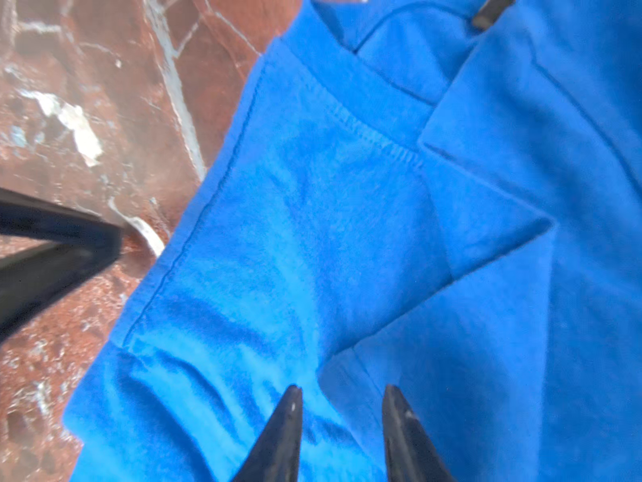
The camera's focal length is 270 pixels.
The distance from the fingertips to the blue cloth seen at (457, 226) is 7 centimetres.
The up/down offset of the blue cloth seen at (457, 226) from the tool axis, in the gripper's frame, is 5 centimetres up.
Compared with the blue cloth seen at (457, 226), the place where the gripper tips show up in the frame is lower.
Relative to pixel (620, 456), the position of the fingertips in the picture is higher.
